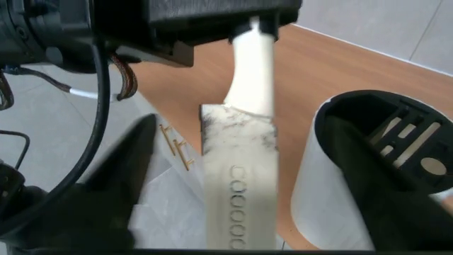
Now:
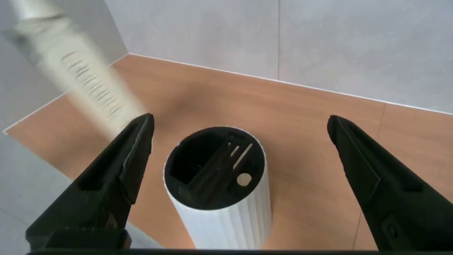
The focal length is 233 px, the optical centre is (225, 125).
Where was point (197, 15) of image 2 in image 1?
out of view
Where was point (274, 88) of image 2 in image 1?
[400, 67]
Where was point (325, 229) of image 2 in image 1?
out of view
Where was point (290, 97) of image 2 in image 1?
[423, 82]
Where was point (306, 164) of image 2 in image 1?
hidden
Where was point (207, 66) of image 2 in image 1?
[316, 28]
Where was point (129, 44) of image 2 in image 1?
out of view
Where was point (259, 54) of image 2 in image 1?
[395, 21]
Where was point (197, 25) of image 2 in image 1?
out of view
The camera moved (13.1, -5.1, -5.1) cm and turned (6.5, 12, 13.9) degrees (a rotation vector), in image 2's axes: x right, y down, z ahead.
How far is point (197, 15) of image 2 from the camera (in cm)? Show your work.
In image 1: out of view, so can't triangulate
Estimated depth: about 79.9 cm
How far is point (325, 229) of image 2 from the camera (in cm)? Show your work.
In image 1: out of view, so can't triangulate
Estimated depth: about 43.2 cm
